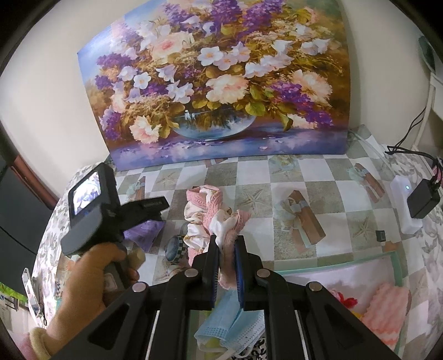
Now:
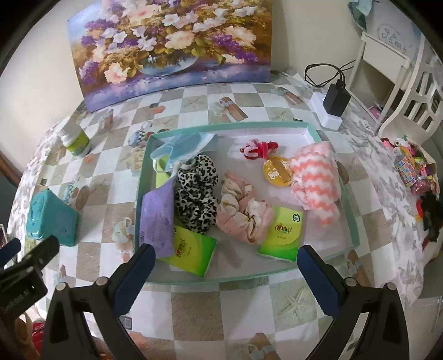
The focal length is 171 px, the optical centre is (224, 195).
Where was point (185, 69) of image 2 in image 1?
[238, 134]
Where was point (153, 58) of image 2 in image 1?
[191, 115]
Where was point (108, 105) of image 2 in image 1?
[139, 167]
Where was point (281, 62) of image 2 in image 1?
[354, 120]
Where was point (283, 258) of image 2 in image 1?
out of view
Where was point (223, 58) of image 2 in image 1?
[290, 121]
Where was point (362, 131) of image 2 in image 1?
[433, 221]
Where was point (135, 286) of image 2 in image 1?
on the gripper
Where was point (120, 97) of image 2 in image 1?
[154, 162]
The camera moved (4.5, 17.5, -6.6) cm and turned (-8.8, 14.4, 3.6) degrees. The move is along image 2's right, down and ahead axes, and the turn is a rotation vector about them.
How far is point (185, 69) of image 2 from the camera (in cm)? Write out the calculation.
Match in image 1: (238, 134)
Lens distortion: too large to triangulate
Estimated depth ≈ 36.2 cm
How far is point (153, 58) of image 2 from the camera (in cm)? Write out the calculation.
Match in image 1: (191, 115)
Lens distortion: too large to triangulate
Estimated depth ≈ 31.9 cm
